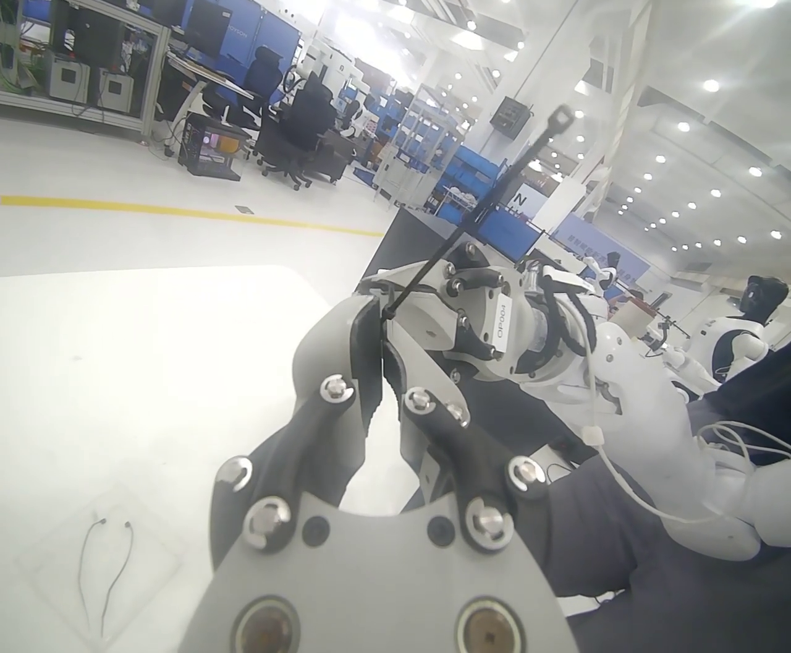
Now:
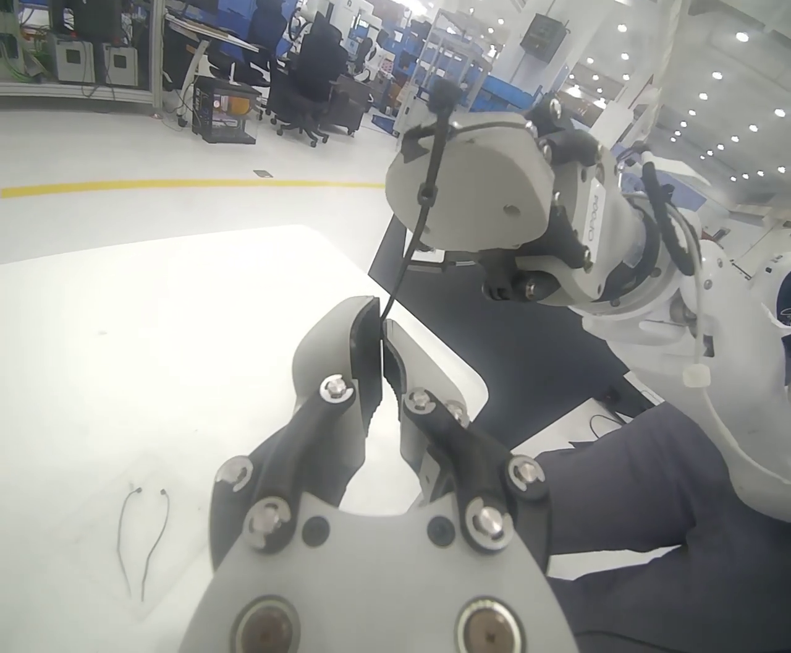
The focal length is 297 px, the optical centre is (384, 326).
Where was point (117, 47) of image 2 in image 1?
[114, 74]
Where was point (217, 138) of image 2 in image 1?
[203, 171]
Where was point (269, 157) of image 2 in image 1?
[251, 195]
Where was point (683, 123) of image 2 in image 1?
[630, 199]
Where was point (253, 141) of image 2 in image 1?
[238, 178]
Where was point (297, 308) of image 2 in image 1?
[274, 346]
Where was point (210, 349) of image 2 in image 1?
[185, 381]
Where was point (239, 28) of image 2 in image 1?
[236, 74]
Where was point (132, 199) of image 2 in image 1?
[107, 220]
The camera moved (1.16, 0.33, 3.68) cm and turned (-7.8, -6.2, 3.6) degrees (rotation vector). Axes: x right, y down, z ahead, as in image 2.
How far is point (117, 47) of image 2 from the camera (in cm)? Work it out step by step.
Same point in image 1: (114, 74)
Lens distortion: too large to triangulate
Depth by eye ≈ 192.6 cm
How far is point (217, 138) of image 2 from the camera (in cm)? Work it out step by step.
Same point in image 1: (203, 171)
Lens distortion: too large to triangulate
Depth by eye ≈ 243.4 cm
